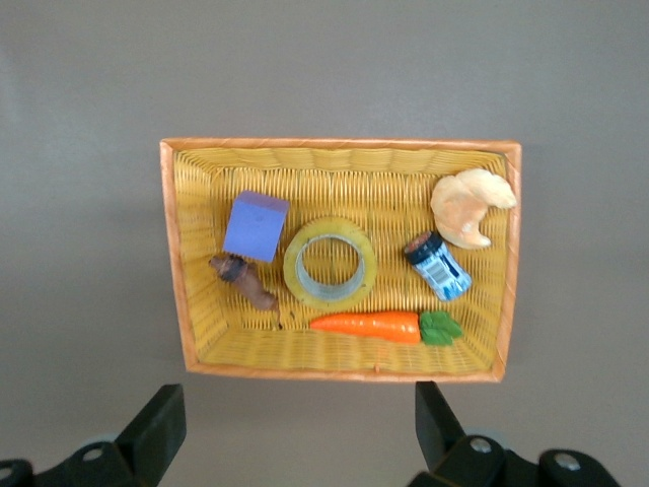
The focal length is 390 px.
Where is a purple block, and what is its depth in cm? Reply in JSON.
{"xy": [258, 215], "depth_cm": 43.4}
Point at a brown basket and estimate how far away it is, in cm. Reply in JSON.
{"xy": [372, 183], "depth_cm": 48.8}
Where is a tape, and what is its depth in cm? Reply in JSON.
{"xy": [332, 298], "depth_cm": 47.6}
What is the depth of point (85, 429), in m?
0.572
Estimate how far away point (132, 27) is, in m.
0.461
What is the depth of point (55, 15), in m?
0.462
